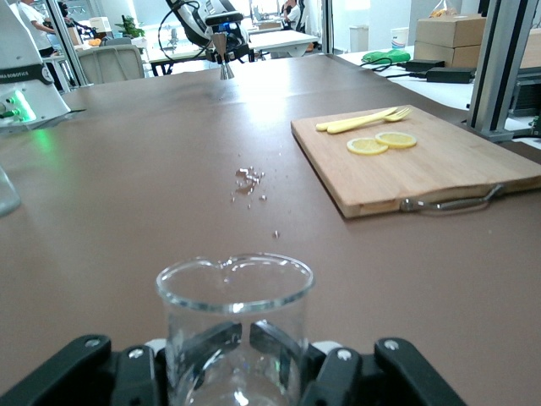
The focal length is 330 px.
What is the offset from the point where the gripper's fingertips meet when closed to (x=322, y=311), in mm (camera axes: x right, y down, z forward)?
(49, 22, 85)

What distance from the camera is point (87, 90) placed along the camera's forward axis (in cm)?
137.2

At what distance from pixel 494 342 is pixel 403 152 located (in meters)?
0.283

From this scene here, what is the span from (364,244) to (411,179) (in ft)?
0.387

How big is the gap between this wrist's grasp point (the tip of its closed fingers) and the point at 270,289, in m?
0.027

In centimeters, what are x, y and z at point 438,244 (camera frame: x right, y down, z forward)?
(15.3, 3.7, 30.1)

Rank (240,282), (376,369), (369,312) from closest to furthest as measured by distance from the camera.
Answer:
1. (376,369)
2. (240,282)
3. (369,312)

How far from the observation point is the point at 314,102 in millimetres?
788

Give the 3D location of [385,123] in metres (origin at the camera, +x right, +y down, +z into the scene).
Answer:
(0.190, -0.137, 0.553)

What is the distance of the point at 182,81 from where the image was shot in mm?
1297

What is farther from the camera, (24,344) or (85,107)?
(85,107)

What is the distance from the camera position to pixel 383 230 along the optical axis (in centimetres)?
32.8

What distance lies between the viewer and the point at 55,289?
0.996ft

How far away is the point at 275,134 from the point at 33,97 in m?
0.724

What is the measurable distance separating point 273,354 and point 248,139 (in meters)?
0.531

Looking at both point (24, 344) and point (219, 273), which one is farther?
point (24, 344)

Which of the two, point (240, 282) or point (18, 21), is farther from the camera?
point (18, 21)

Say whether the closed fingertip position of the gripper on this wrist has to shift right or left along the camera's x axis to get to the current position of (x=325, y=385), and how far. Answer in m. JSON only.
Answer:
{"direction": "right", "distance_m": 0.027}

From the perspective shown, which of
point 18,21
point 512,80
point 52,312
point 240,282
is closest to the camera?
point 240,282

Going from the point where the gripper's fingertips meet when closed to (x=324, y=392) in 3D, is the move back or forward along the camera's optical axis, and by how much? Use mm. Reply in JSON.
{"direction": "back", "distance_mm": 65}

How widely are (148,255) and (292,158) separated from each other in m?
0.266

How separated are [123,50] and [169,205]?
239.1 cm

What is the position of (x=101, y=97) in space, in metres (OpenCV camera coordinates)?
(-0.625, -0.391, 1.188)

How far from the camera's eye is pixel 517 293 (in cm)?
24.3

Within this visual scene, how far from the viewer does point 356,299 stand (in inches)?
10.04

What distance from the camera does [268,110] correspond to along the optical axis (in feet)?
2.533

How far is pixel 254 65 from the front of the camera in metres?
1.461
